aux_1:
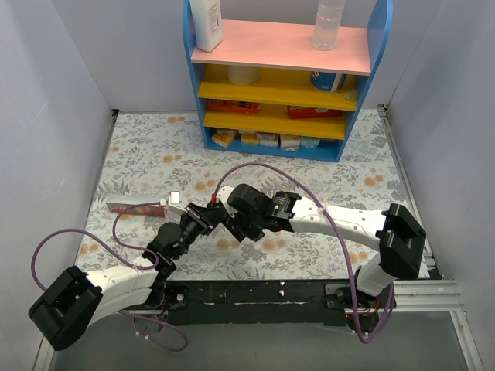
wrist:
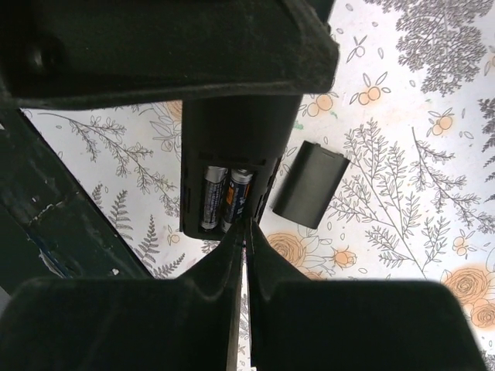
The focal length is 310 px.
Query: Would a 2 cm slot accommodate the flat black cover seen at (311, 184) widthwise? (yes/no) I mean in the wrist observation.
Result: No.
